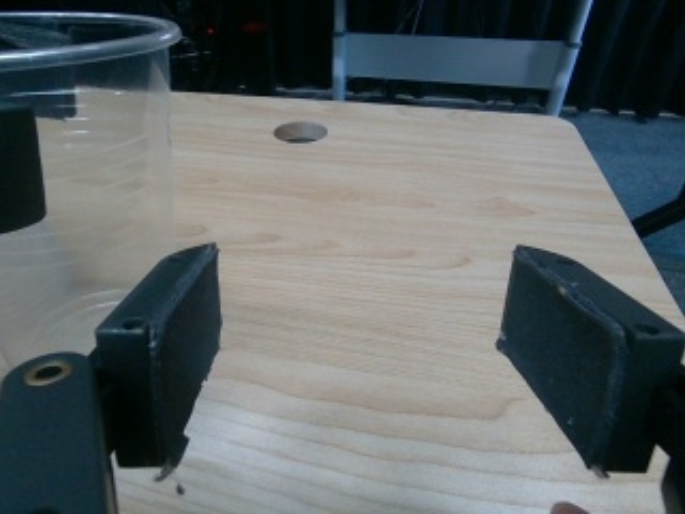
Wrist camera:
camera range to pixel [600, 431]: 76 mm
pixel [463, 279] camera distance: 267 mm
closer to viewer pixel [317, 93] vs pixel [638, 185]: pixel [638, 185]
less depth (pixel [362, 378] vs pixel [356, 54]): pixel [362, 378]
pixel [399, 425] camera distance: 194 mm
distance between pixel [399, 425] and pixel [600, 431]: 127 mm
